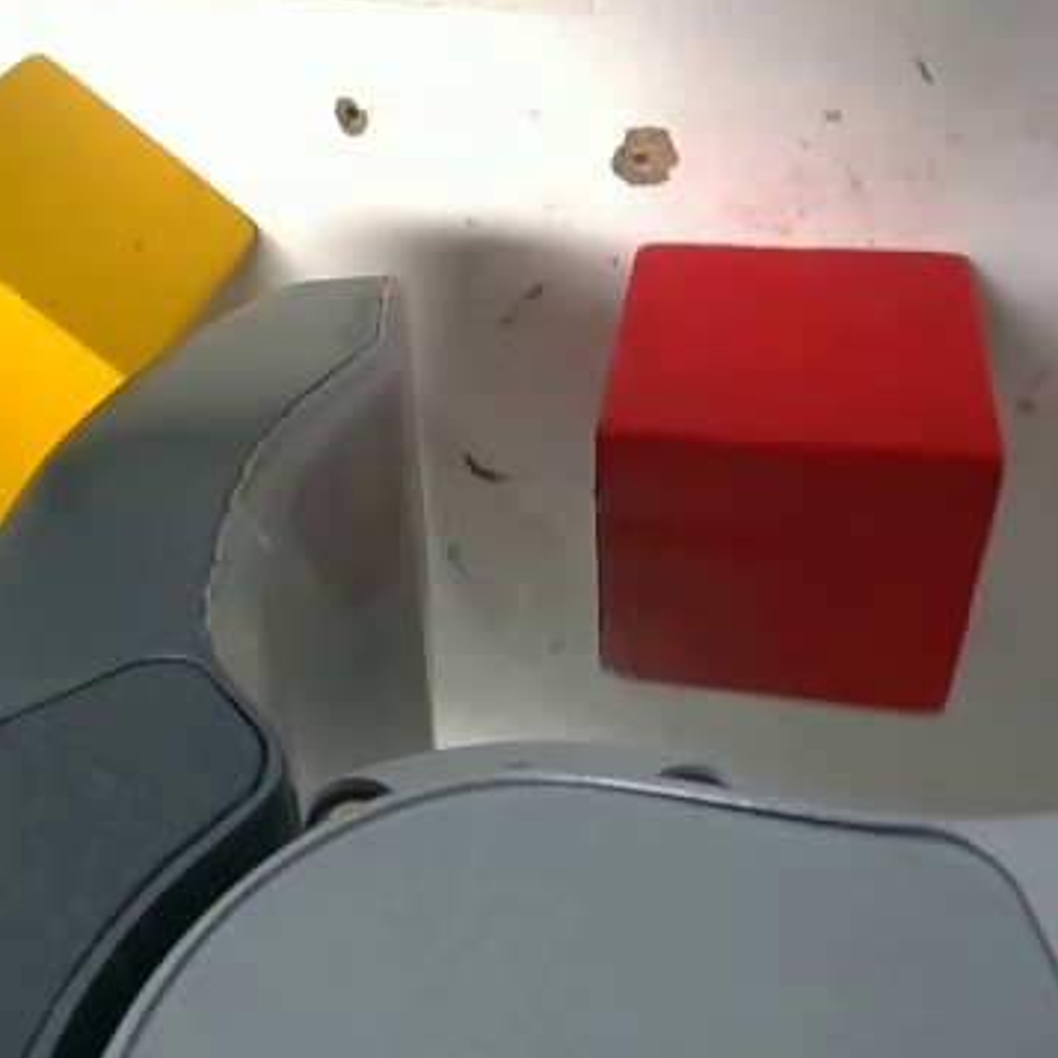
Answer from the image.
the yellow cube at (34, 247) or the red cube at (798, 425) farther away ... The yellow cube
breadth of the red cube at (798, 425) ... 4 centimetres
